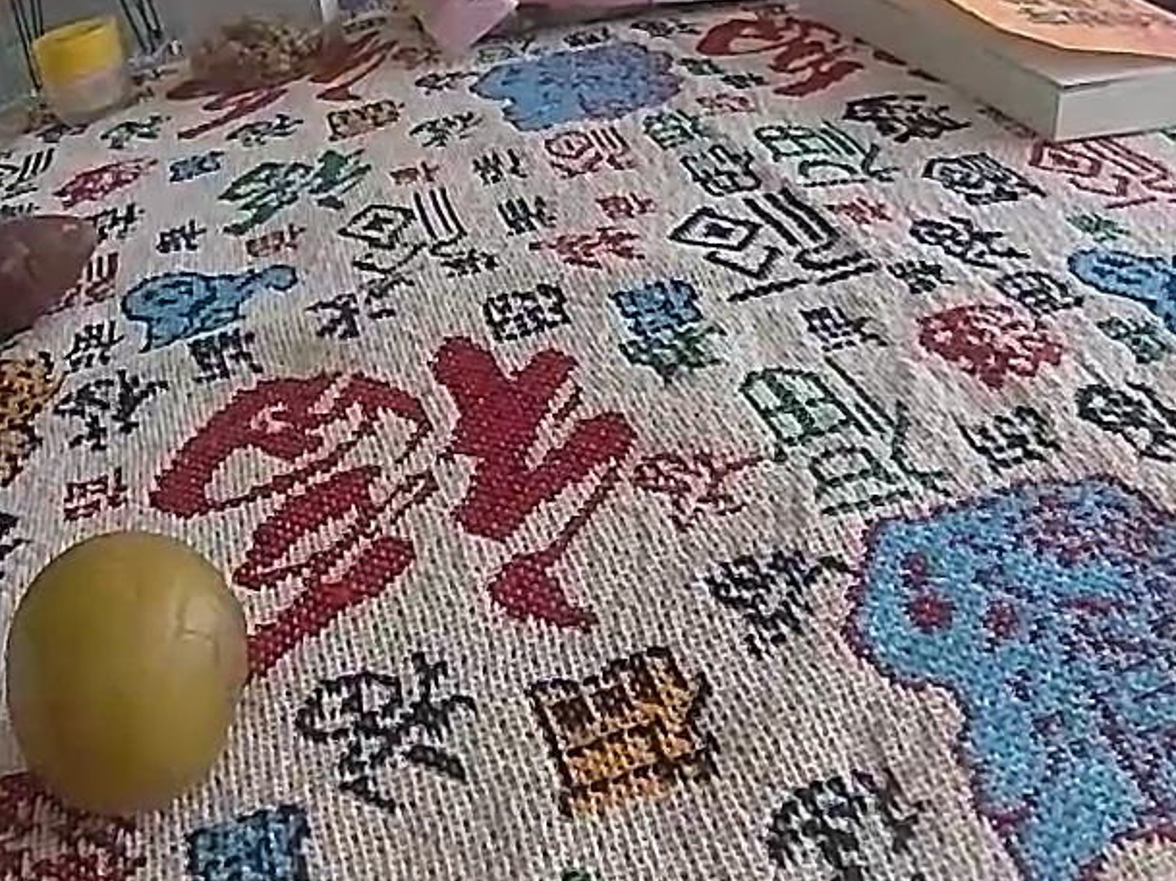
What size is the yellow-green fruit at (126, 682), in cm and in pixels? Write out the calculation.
True span ≈ 5.3 cm
Edges: (126, 532), (126, 816)
Apparent span = 816 - 532 = 284 px
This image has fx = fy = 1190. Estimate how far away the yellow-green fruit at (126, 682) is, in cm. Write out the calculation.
Distance = focal length * true span / apparent span = 1190 * 5.3 / 284 = 22.2 cm
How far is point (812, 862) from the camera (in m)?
0.20
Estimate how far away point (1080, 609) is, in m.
0.23
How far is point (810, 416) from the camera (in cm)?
29.1
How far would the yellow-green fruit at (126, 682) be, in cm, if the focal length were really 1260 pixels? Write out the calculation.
Distance = focal length * true span / apparent span = 1260 * 5.3 / 284 = 23.5 cm
